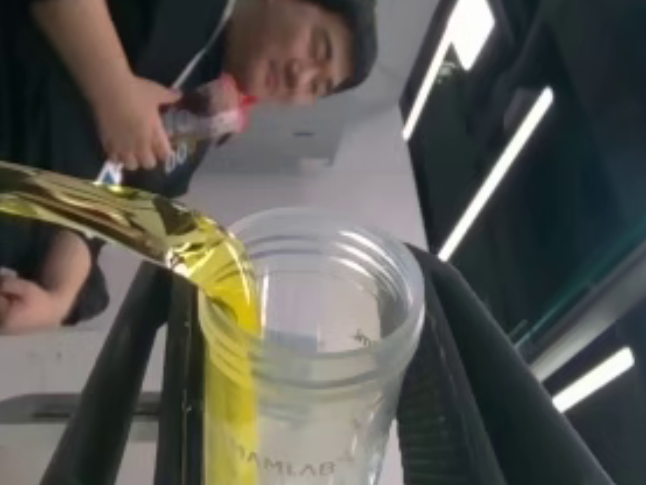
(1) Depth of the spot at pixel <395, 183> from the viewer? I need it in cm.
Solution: 401.2
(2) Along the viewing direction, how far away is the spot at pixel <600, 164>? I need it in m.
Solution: 4.998
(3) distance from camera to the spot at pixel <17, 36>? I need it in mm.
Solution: 909
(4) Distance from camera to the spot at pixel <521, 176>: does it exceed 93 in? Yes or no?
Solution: Yes
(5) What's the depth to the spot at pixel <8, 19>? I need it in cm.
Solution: 90.1
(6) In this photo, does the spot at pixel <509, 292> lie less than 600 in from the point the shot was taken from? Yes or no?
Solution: Yes
